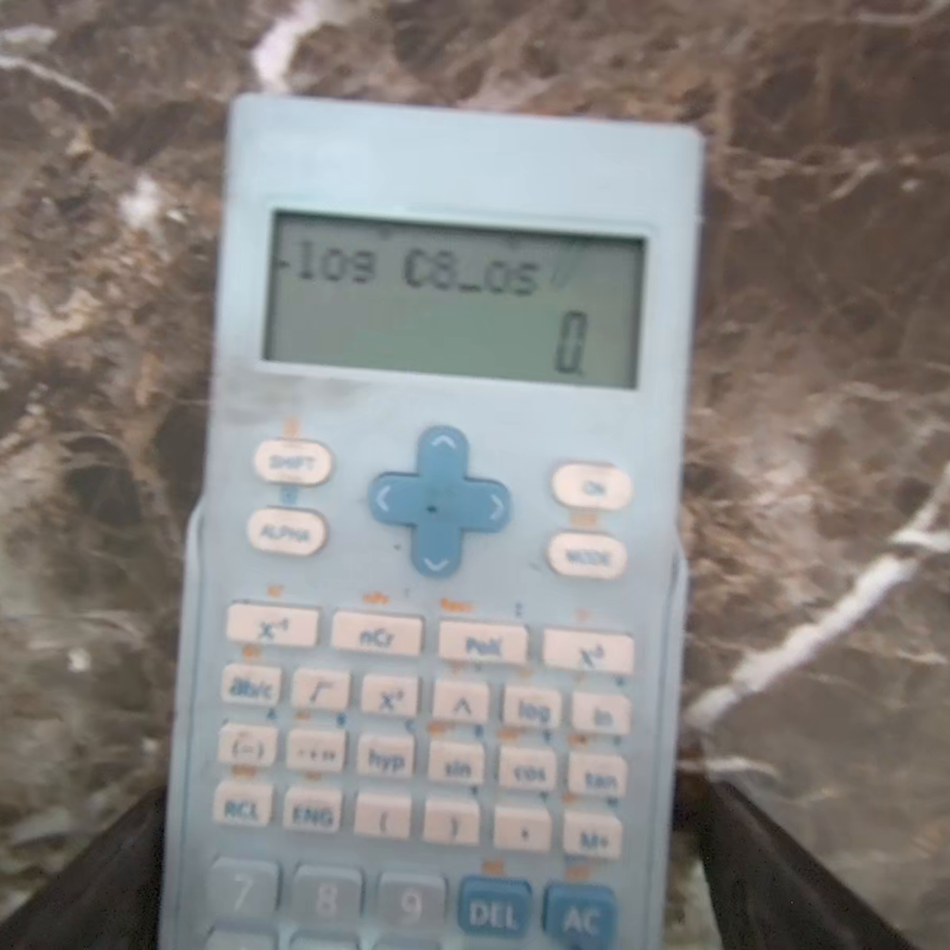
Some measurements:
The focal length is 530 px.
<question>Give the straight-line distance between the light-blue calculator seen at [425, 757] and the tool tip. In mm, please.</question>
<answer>around 15 mm</answer>
